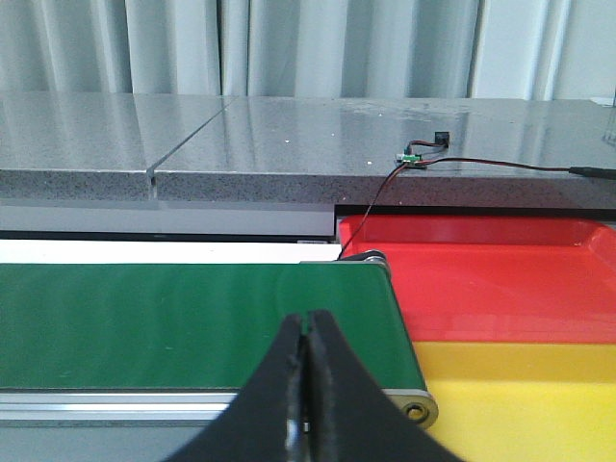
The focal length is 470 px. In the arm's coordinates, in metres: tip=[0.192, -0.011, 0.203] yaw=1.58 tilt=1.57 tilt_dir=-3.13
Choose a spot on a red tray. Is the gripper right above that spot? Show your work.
Red tray: pixel (475, 278)
Where the gripper would land: below the picture
Offset right in the picture ≈ 0.174 m
Offset up in the picture ≈ 0.368 m
Picture right, in the arm's axes = (cos(yaw), sin(yaw)) = (cos(1.58), sin(1.58)) = (-0.009, 1.000)
Picture up, in the arm's axes = (-sin(yaw), cos(yaw)) = (-1.000, -0.009)
Move = offset right × picture right + offset up × picture up = 0.174 × (-0.009, 1.000) + 0.368 × (-1.000, -0.009) = (-0.370, 0.171) m
New position = tip + move = (0.192, -0.011) + (-0.370, 0.171) = (-0.178, 0.160) m
Distance to move = √((-0.370)² + 0.171²) = 0.408 m
Lined up (within 0.02 m)? 0.408 ≥ 0.02, so no
